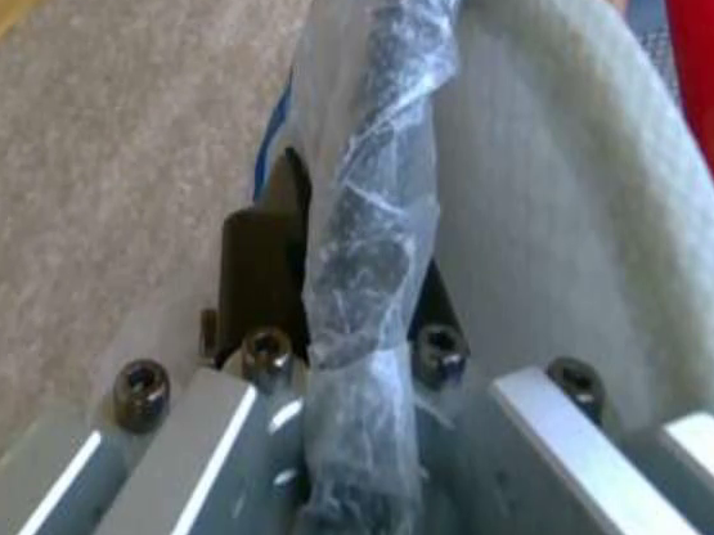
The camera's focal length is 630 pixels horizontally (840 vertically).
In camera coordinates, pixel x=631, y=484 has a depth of 0.080 metres.
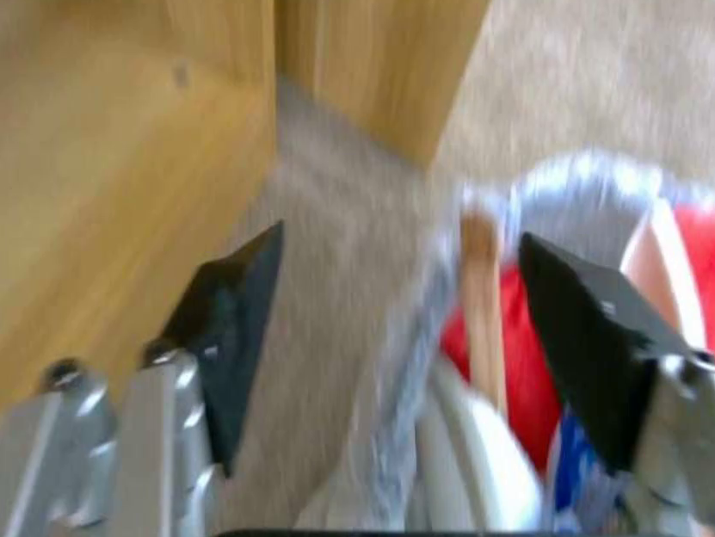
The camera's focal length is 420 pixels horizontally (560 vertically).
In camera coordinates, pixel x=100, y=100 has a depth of 0.377 metres.
